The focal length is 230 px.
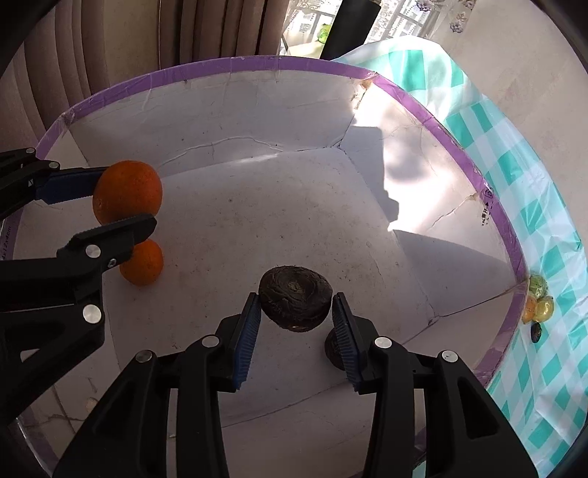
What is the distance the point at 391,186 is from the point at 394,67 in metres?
0.147

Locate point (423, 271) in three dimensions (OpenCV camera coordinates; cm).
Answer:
(13.0, 2.8, 20.4)

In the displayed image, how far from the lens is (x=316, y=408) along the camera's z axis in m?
0.128

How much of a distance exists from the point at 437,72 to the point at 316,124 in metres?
0.188

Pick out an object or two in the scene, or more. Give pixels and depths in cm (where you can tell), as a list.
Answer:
- small orange (142, 266): 13.8 cm
- teal checked tablecloth (543, 205)
- dark brown fruit (294, 303): 10.6 cm

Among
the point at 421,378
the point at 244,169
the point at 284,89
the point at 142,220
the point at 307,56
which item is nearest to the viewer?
the point at 421,378

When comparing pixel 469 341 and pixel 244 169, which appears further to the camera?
pixel 244 169

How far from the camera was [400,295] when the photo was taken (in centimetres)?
19.8

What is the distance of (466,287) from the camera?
157 mm

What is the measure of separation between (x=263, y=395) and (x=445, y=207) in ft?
0.717

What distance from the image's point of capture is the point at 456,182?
15.5 cm

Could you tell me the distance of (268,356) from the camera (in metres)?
0.155

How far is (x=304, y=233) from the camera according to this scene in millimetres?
207

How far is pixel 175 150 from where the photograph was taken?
7.35 inches

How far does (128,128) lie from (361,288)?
9.92 inches

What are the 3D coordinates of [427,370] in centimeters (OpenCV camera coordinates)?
(4.8, 4.6, 6.3)

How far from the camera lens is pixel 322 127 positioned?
0.232 m

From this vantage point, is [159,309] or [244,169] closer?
[159,309]
